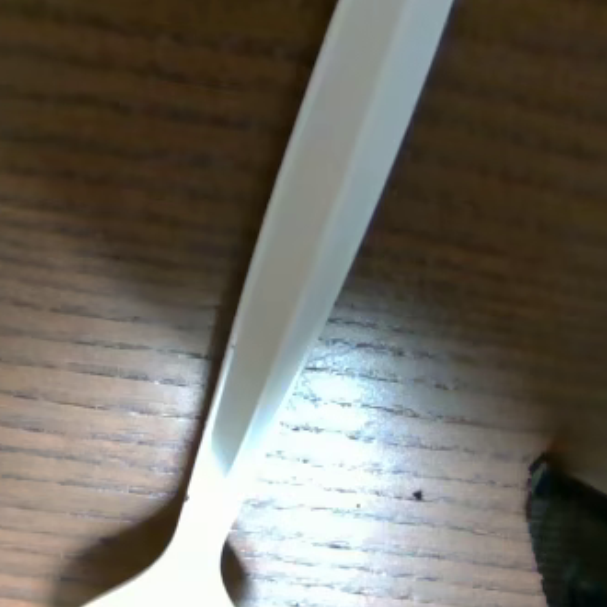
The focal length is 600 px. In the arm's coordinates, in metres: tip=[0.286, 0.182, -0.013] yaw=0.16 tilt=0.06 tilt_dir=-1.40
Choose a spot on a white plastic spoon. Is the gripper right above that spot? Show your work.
White plastic spoon: pixel (390, 17)
Where the gripper would land: (237, 507)
Error right in the picture ~ 0.015 m
Error up in the picture ~ 0.070 m
Picture right, in the arm's axes = (cos(yaw), sin(yaw)) = (cos(0.16), sin(0.16)) = (0.987, 0.159)
Picture up, in the arm's axes = (-sin(yaw), cos(yaw)) = (-0.159, 0.987)
Move = error right * picture right + error up * picture up = 0.015 * (0.987, 0.159) + 0.070 * (-0.159, 0.987) = (0.004, 0.071) m
Target = tip + move = (0.286, 0.182) + (0.004, 0.071) = (0.290, 0.253) m
Distance to move = sqrt(0.004**2 + 0.071**2) = 0.071 m
Lined up (within 0.02 m)? 0.071 >= 0.02, so no
